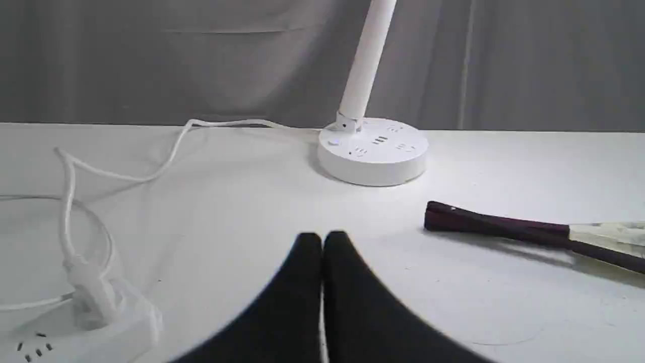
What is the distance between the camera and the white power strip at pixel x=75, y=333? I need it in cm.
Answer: 31.3 centimetres
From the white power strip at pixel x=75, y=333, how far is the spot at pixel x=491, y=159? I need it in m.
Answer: 0.510 metres
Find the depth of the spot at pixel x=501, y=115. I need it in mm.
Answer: 1431 millimetres
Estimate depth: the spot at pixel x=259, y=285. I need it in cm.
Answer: 40.1 centimetres
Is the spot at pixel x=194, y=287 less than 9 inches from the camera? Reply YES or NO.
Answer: NO
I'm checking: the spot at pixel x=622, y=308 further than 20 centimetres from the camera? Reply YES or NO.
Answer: YES
